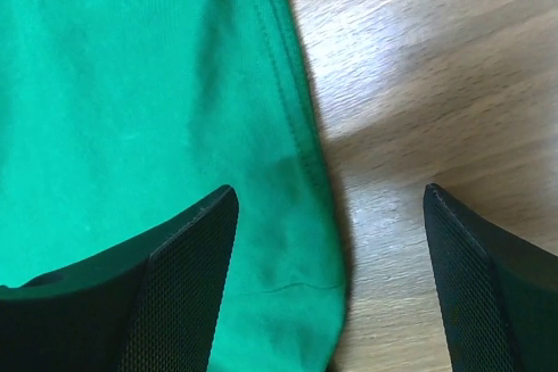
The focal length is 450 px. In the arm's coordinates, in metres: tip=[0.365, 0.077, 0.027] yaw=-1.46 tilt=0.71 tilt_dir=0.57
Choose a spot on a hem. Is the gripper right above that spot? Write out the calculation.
Hem: pixel (306, 156)
Where the gripper would land: (343, 182)
Gap right in the image ~ -0.013 m
Gap up in the image ~ 0.009 m
Image right, in the arm's axes = (cos(yaw), sin(yaw)) = (cos(-1.46), sin(-1.46)) = (0.111, -0.994)
Image up, in the arm's axes = (-sin(yaw), cos(yaw)) = (0.994, 0.111)
Move = gap right * image right + gap up * image up = -0.013 * (0.111, -0.994) + 0.009 * (0.994, 0.111) = (0.008, 0.014) m
New position = tip + move = (0.365, 0.077) + (0.008, 0.014) = (0.373, 0.091) m
Length of the move = sqrt(0.008**2 + 0.014**2) = 0.016 m
Lined up (within 0.02 m)? 0.016 < 0.02, so yes
